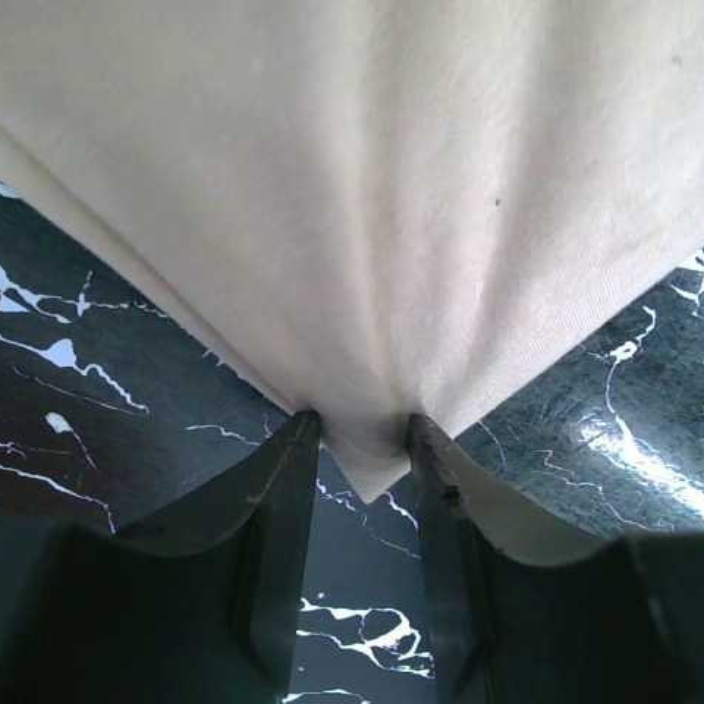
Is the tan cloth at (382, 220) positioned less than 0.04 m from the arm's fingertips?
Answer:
No
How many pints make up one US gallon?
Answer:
There are 8 pints in one US gallon.
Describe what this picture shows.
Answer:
Two dark gripper fingers are pinching the corner of a beige cloth above a black surface with white marble-like veins.
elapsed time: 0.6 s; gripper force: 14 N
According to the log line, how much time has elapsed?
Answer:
The elapsed time is 0.6 s.
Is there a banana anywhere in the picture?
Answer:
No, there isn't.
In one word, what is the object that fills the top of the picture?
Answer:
Cloth
